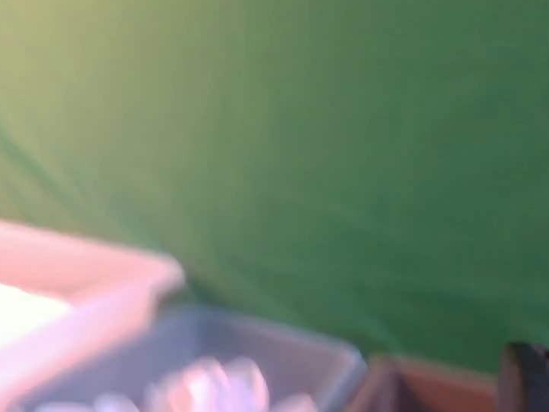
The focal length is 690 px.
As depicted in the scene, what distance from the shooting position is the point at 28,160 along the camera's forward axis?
2.856 feet

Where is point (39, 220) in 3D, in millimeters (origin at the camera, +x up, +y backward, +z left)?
(-18, -875, 282)

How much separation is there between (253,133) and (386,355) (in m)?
0.290

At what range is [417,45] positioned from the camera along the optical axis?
719 mm

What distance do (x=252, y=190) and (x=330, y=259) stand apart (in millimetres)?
118

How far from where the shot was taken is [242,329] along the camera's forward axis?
78.6 centimetres

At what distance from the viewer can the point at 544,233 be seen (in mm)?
691

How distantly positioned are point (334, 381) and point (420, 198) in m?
0.212

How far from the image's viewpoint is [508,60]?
690 mm

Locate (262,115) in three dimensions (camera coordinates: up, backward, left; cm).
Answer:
(10.1, -77.5, 1.3)

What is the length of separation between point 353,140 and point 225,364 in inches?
11.55

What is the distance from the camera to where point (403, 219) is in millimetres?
735

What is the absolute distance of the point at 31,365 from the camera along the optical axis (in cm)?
61.4

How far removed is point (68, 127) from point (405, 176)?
403 millimetres

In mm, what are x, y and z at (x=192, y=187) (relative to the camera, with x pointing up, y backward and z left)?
(21, -808, 94)

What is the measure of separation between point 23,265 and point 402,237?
45.2 cm

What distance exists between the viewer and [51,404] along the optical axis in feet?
2.027

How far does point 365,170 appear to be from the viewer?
745 mm
